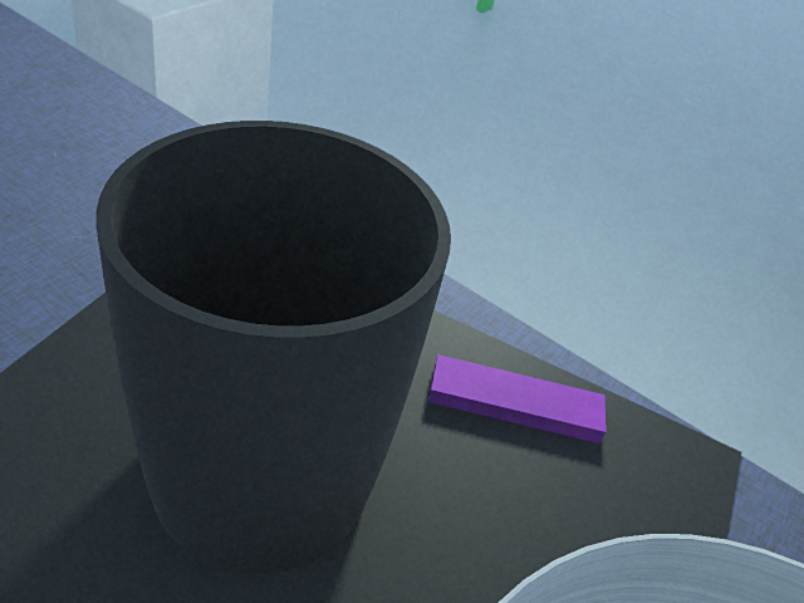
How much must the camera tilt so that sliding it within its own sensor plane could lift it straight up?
42°
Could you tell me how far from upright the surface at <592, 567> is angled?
4°
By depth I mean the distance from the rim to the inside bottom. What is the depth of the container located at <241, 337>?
165 mm
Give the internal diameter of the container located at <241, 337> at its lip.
118 mm
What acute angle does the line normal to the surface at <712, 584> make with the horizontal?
7°
